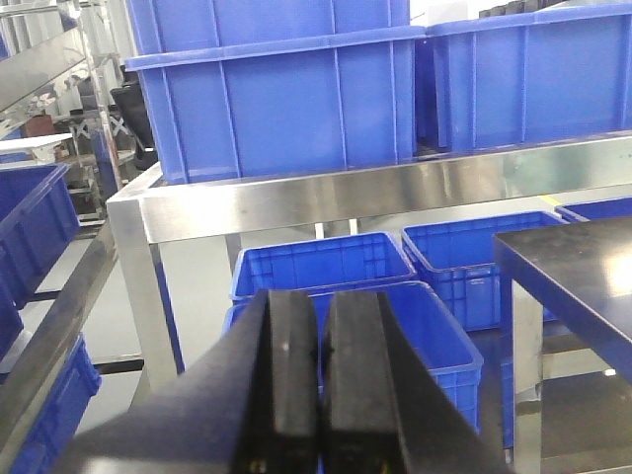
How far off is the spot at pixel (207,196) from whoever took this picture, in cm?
approximately 57.5 centimeters
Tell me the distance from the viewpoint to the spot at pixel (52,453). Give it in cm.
approximately 98.3 centimeters
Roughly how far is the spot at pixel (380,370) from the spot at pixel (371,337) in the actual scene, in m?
approximately 0.010 meters
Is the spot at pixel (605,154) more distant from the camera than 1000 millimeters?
no
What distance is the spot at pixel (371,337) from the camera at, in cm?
approximately 9.6 centimeters
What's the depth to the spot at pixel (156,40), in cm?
approximately 57.3 centimeters
